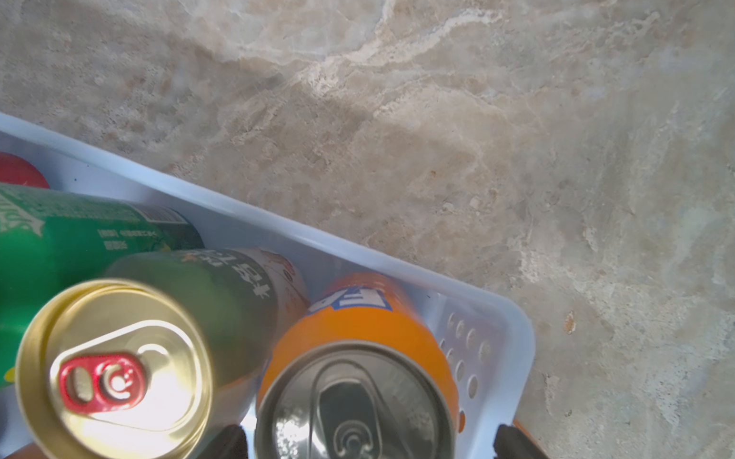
Query: The point at column 327, row 306 is less than 6.3 cm from camera, true?
(A) Yes
(B) No
Result: B
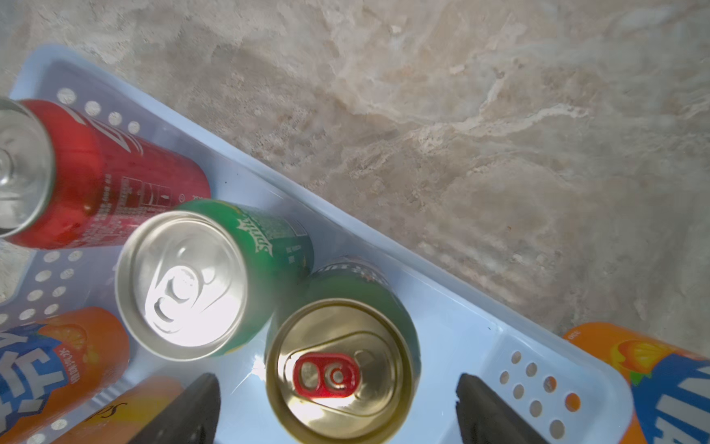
Query: The point at column 139, row 403 is less than 8 cm from camera, true?
(A) Yes
(B) No
Result: B
